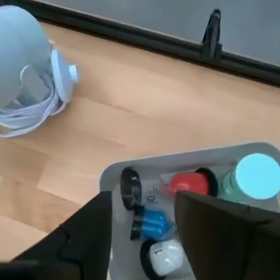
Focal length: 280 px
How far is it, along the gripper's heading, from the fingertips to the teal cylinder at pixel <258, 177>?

About 5.7 in.

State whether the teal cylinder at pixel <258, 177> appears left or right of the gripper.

I'm going with right.

